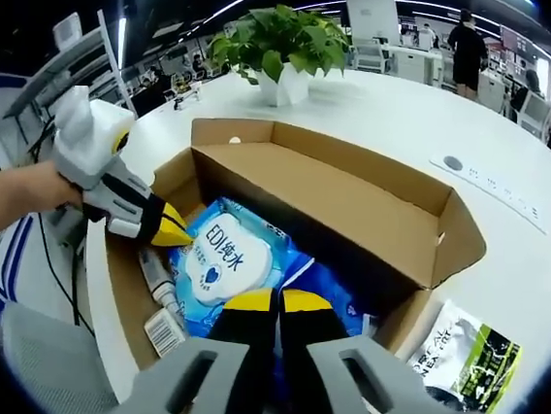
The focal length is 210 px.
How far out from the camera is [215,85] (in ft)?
3.741

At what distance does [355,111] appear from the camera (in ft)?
1.411

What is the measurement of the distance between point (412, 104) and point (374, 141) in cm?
28.1

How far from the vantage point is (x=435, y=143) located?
0.293m

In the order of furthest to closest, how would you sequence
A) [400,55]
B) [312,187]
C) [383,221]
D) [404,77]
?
1. [404,77]
2. [400,55]
3. [312,187]
4. [383,221]

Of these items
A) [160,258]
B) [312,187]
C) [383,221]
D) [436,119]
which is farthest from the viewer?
[436,119]

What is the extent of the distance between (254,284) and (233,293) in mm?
18

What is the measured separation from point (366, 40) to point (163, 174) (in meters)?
3.294

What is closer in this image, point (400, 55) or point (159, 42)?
point (400, 55)

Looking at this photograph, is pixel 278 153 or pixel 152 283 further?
pixel 278 153

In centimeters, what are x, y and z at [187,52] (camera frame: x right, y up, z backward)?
(-267.1, 459.2, -443.0)

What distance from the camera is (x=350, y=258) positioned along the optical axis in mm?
120

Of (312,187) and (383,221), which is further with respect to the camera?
(312,187)

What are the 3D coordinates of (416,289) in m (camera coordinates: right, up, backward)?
(0.077, -0.046, -0.085)

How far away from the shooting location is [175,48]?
4186mm

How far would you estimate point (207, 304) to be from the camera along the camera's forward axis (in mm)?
140

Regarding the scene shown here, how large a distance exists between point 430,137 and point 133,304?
0.520 metres

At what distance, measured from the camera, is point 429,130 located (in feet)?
1.064

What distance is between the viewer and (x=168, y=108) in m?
1.013

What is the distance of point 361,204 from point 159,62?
686.8 cm

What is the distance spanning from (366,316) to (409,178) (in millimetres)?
164

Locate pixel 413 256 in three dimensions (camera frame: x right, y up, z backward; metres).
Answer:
(0.088, -0.032, -0.106)

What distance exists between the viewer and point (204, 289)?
15.0 cm
